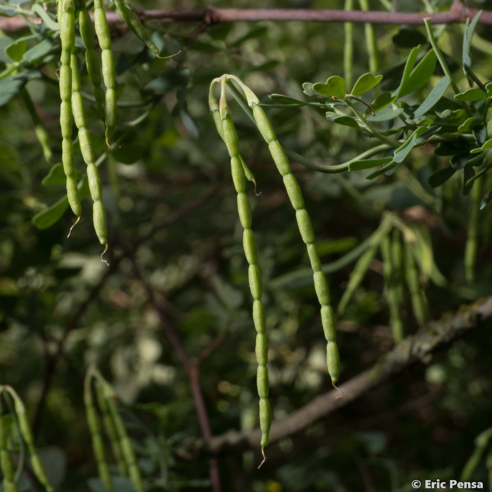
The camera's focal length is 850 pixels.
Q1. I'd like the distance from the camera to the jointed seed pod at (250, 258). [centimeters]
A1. I'd estimate 18.5 cm.

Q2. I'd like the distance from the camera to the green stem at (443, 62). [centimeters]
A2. I'd estimate 18.7 cm.

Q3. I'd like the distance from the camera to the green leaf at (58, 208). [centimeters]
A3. I'd estimate 21.9 cm.

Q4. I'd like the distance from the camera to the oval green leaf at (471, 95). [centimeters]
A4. I'd estimate 18.9 cm.

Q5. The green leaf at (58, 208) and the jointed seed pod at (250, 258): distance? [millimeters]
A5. Roughly 61 mm in a straight line.

